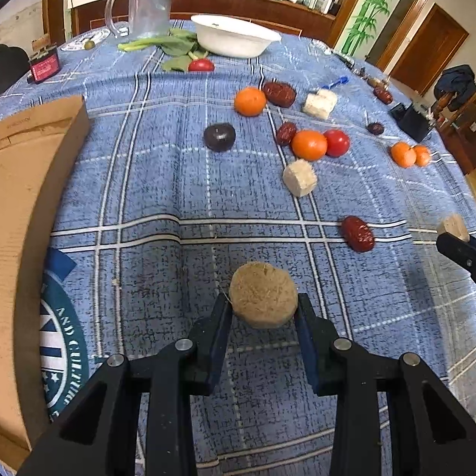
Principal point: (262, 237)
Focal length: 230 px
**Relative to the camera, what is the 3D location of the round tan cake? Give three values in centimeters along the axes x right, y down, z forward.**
(0.0, 2.5, 10.3)

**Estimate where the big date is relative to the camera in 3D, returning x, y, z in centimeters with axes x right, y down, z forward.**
(1.9, -16.8, 23.2)

